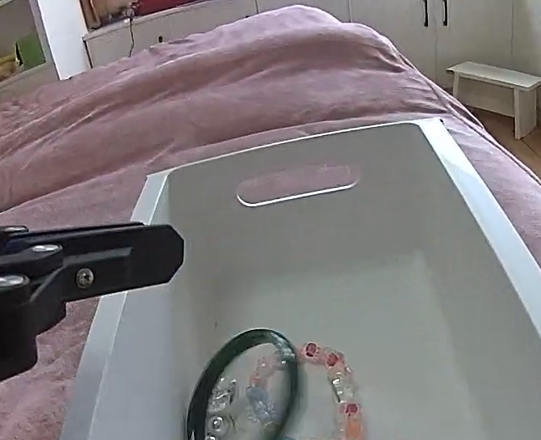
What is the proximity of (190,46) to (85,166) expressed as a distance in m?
0.684

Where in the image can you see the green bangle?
(244, 413)

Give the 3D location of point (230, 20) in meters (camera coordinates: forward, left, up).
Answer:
(1.884, 0.184, 0.805)

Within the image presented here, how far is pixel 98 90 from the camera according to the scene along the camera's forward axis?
2.800 ft

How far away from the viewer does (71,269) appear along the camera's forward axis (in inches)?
4.70

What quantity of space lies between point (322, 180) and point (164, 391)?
10.93 inches

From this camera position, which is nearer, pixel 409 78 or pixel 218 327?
pixel 218 327

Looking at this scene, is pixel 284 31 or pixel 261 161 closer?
pixel 261 161

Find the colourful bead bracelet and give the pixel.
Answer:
(331, 408)

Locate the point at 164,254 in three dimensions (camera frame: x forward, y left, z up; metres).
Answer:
(0.154, 0.033, -0.010)

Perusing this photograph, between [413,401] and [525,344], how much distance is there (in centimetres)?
10.2

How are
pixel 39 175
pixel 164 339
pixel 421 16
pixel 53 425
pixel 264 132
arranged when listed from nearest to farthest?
pixel 164 339, pixel 53 425, pixel 264 132, pixel 39 175, pixel 421 16

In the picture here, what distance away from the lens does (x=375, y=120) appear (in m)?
0.580

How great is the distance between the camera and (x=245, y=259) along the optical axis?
1.131 ft

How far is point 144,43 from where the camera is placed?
1911 mm

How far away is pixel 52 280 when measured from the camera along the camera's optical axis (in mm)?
109

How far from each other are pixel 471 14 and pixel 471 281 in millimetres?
2006

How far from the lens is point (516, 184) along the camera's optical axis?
1.347ft

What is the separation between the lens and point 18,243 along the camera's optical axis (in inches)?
5.59

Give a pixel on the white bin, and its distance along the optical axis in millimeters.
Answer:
(533, 298), 155 millimeters
